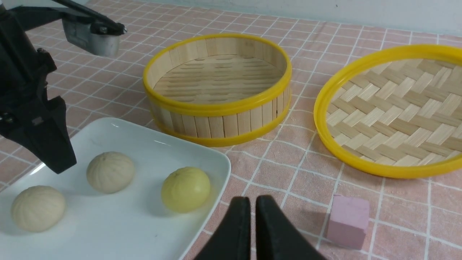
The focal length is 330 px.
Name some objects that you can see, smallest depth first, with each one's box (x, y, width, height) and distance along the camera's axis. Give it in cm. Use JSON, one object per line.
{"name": "pink block", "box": [326, 194, 44, 56], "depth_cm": 30.6}
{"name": "beige round object", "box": [11, 186, 56, 47], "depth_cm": 33.9}
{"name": "white tray", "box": [0, 118, 231, 142], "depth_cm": 35.9}
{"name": "beige round object", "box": [86, 152, 49, 42], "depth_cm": 36.6}
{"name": "round bamboo basket", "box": [314, 45, 148, 133], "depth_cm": 44.7}
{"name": "round bamboo basket", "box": [143, 34, 149, 113], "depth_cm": 50.7}

